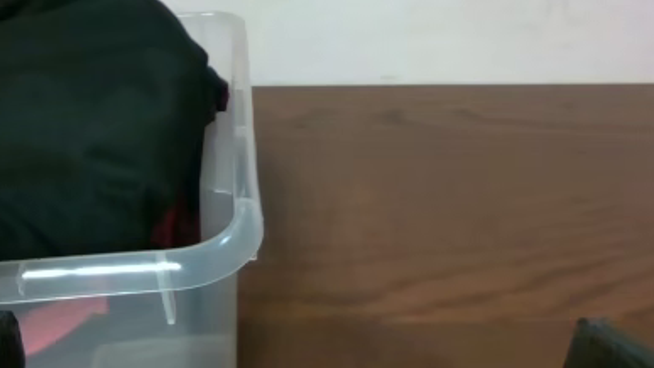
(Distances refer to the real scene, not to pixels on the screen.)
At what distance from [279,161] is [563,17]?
350 millimetres

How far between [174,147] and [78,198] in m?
0.05

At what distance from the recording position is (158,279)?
166mm

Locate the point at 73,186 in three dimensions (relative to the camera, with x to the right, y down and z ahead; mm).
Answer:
(-91, 1, 192)

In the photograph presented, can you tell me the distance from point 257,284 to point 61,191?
0.594 ft

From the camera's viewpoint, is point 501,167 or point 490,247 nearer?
point 490,247

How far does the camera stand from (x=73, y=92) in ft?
0.78

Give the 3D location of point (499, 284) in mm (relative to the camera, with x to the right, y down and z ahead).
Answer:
(108, 63, 357)

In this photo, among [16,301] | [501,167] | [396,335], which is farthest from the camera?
[501,167]

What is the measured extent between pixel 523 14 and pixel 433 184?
10.07 inches

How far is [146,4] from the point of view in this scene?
289 mm

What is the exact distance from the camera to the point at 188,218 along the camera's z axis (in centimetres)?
23.0

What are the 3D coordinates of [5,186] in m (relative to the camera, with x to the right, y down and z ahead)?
(-0.116, 0.001, 0.190)

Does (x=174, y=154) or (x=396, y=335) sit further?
(x=396, y=335)

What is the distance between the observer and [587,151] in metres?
0.50

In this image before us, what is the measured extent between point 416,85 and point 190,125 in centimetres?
41.9

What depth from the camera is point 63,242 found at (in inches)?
7.22

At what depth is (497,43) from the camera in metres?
0.60

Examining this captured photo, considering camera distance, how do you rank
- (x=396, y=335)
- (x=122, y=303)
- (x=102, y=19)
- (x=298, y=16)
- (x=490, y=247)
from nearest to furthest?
(x=122, y=303) → (x=102, y=19) → (x=396, y=335) → (x=490, y=247) → (x=298, y=16)

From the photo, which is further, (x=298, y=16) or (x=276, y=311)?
(x=298, y=16)

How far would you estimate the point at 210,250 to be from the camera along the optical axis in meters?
0.17

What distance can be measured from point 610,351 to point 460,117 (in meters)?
0.49

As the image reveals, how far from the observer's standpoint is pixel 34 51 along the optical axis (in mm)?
261
